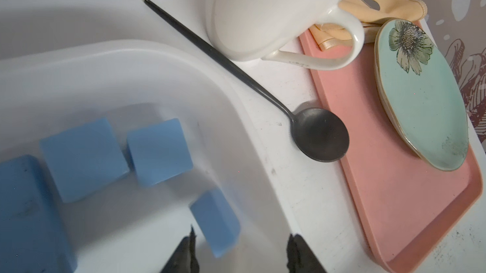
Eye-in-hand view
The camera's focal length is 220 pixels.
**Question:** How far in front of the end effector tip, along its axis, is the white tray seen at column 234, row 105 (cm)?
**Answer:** About 4.4 centimetres

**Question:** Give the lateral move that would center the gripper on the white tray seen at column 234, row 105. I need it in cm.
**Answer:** Left: 0.4 centimetres

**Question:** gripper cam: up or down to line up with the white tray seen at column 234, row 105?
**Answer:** Up

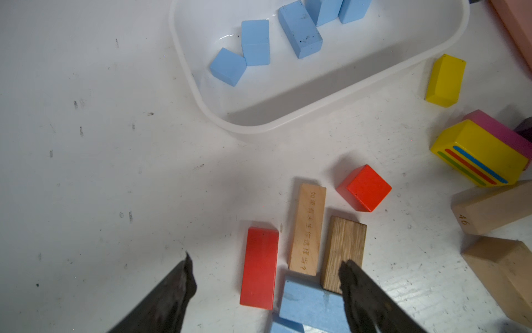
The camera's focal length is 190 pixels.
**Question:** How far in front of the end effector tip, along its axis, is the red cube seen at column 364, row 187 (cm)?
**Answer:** About 7.5 centimetres

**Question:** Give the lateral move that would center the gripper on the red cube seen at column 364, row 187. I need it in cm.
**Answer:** Right: 8.7 centimetres

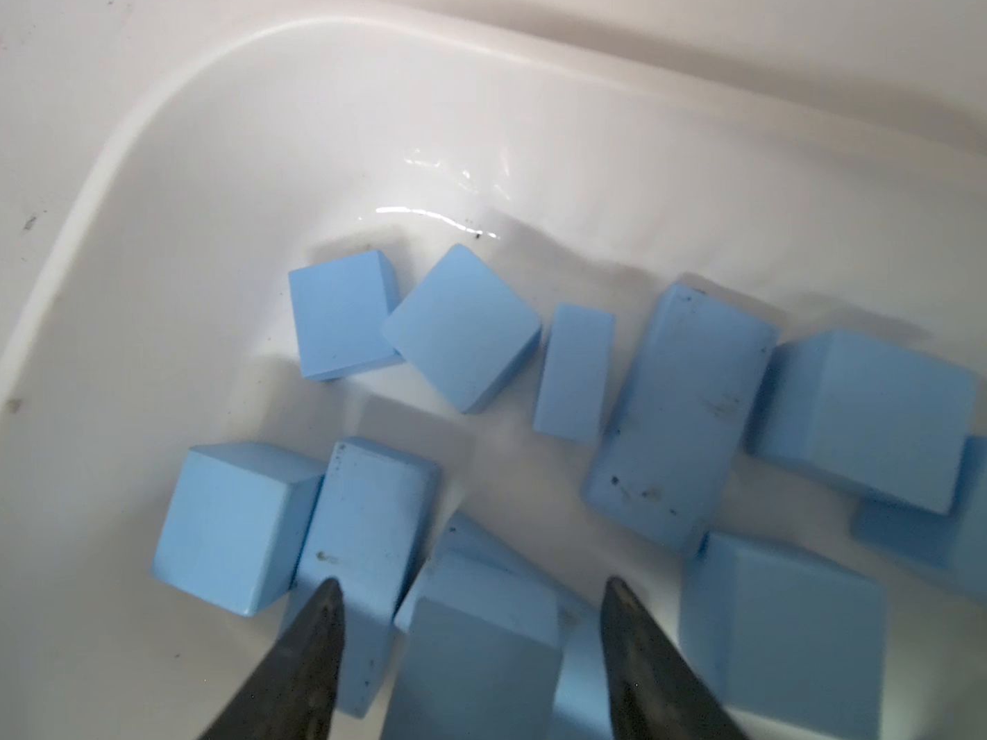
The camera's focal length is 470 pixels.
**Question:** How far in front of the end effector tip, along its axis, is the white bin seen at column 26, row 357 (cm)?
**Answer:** About 1.6 centimetres

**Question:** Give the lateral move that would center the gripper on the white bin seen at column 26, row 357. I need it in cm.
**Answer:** Left: 8.8 centimetres

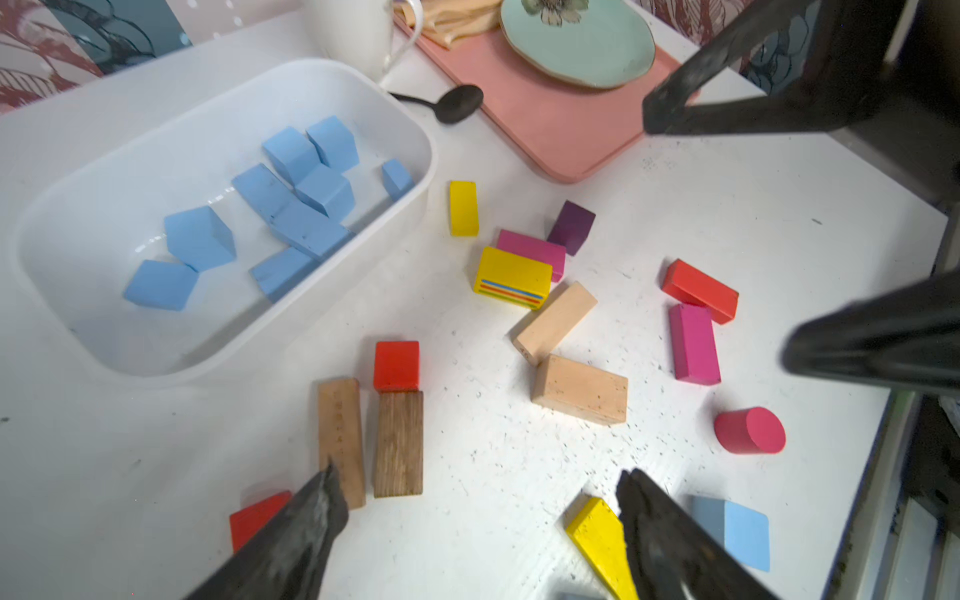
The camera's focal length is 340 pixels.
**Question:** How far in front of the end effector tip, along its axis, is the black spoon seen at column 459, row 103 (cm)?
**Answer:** About 32.8 centimetres

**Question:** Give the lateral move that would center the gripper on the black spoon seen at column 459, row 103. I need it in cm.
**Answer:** Left: 1.8 centimetres

